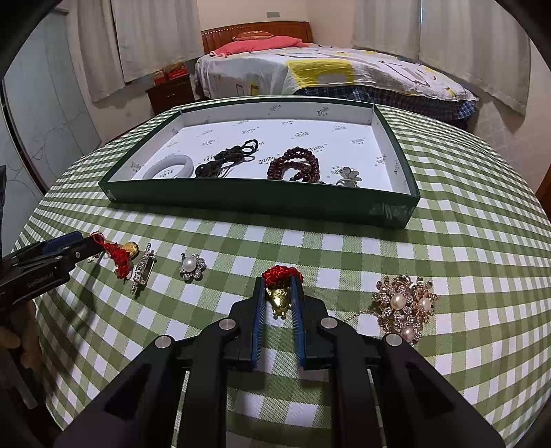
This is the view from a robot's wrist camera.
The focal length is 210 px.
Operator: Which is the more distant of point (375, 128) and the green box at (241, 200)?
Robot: point (375, 128)
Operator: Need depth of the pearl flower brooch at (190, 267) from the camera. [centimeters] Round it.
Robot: ~14 centimeters
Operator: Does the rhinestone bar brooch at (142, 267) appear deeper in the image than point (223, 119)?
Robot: nope
